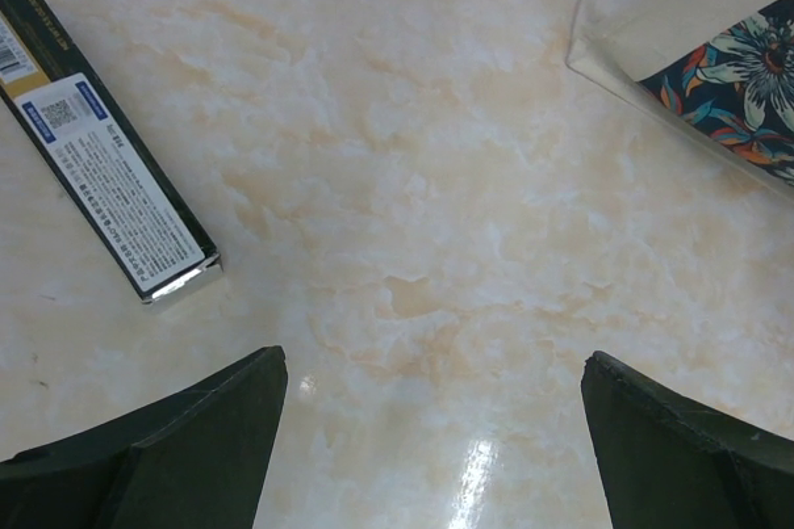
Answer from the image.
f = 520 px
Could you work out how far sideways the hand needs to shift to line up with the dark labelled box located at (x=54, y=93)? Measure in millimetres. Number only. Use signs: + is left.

198

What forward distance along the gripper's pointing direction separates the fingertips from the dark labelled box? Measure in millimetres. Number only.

170

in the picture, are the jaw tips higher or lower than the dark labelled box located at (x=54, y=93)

lower

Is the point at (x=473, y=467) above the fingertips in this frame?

no

